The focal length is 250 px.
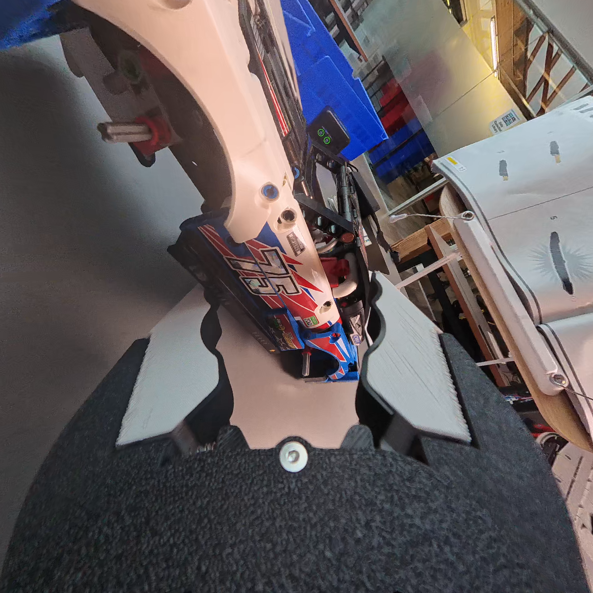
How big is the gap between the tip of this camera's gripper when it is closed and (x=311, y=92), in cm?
47.5

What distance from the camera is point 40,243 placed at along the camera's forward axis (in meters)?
0.128

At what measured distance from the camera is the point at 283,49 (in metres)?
0.122

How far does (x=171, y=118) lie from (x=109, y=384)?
3.55 inches

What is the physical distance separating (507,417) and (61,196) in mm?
224

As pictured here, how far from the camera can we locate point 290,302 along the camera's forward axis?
132mm

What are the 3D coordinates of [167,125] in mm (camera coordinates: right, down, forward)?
(-47, -62, 91)

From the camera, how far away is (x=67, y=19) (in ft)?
0.222

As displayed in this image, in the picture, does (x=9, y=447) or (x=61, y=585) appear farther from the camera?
(x=9, y=447)

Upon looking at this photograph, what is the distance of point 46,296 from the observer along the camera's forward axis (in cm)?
12.2

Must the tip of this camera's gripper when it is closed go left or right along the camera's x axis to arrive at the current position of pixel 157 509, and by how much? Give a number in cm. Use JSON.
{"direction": "left", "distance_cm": 2.5}

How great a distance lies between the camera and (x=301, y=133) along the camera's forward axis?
12.2 centimetres

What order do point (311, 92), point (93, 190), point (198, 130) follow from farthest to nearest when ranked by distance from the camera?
point (311, 92) → point (93, 190) → point (198, 130)

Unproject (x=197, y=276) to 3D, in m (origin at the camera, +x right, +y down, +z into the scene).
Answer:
(-0.051, -0.010, 0.128)

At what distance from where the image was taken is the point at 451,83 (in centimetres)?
355.5

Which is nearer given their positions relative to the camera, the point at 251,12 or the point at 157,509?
the point at 157,509

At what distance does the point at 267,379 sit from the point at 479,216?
0.994ft

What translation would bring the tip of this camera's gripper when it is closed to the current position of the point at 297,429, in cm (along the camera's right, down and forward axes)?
(0.1, 12.2, 4.8)

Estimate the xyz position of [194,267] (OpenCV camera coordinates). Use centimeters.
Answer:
(-5.2, -1.5, 12.8)

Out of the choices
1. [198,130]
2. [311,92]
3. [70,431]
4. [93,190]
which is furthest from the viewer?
[311,92]

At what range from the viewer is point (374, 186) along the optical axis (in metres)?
4.030

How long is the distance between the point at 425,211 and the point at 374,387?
18.586 feet

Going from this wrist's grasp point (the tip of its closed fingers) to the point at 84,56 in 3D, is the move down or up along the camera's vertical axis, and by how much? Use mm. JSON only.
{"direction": "up", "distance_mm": 71}

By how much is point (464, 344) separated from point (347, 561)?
2.063 meters

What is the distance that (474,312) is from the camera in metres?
1.565

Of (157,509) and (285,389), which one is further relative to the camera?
(285,389)
